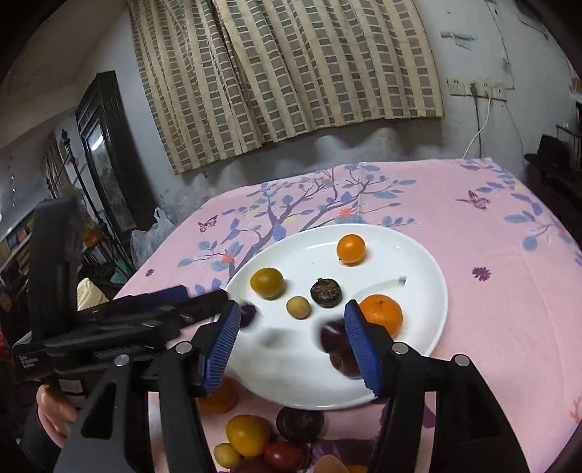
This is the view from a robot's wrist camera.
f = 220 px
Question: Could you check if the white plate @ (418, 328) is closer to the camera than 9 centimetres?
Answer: No

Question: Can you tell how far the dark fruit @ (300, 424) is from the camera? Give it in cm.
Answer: Depth: 13.4 centimetres.

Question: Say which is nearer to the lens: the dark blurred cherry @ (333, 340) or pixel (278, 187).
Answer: The dark blurred cherry @ (333, 340) is in front.

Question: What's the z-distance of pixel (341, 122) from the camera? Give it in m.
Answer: Looks like 0.789 metres.

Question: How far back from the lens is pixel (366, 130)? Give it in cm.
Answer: Around 85.5 centimetres.

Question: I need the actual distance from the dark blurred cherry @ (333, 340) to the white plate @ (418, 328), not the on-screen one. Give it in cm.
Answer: I get 8.6 centimetres.

